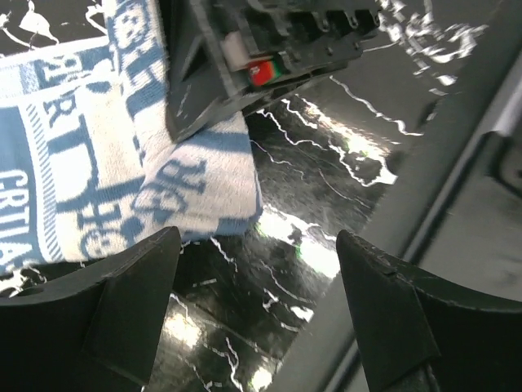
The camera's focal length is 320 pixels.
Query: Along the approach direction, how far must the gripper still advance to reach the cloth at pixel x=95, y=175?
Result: 5.2 centimetres more.
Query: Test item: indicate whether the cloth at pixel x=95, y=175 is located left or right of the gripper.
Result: From what I can see, left.
